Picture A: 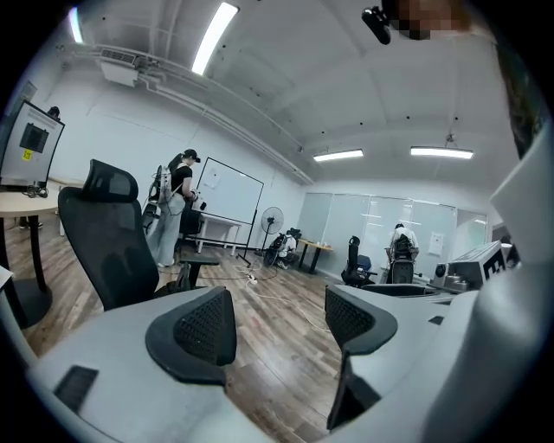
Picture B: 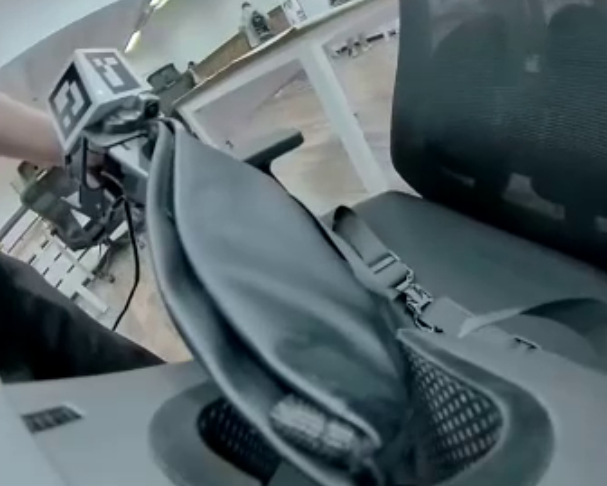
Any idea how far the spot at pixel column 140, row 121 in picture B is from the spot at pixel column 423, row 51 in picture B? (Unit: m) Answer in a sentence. In the real scene, the spot at pixel column 140, row 121 in picture B and the spot at pixel column 423, row 51 in picture B are separated by 0.40 meters, point to point.
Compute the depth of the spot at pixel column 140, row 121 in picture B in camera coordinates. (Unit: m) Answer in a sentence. Relative to the camera, the spot at pixel column 140, row 121 in picture B sits at a depth of 0.23 meters.
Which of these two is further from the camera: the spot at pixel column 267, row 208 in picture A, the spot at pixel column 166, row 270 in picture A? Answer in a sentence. Of the spot at pixel column 267, row 208 in picture A and the spot at pixel column 166, row 270 in picture A, the one with the larger depth is the spot at pixel column 267, row 208 in picture A.
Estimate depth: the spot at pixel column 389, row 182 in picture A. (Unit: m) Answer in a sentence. From where the picture was taken, the spot at pixel column 389, row 182 in picture A is about 2.83 meters away.
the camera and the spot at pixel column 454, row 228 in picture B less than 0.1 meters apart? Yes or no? No.
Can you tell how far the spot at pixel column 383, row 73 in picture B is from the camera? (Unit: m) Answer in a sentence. The spot at pixel column 383, row 73 in picture B has a depth from the camera of 2.43 meters.
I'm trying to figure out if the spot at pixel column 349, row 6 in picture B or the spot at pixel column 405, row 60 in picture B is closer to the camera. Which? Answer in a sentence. Looking at the spot at pixel column 349, row 6 in picture B and the spot at pixel column 405, row 60 in picture B, the camera sits closer to the spot at pixel column 405, row 60 in picture B.
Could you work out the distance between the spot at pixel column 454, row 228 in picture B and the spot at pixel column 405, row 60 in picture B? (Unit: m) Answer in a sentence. The Euclidean distance from the spot at pixel column 454, row 228 in picture B to the spot at pixel column 405, row 60 in picture B measures 0.29 meters.
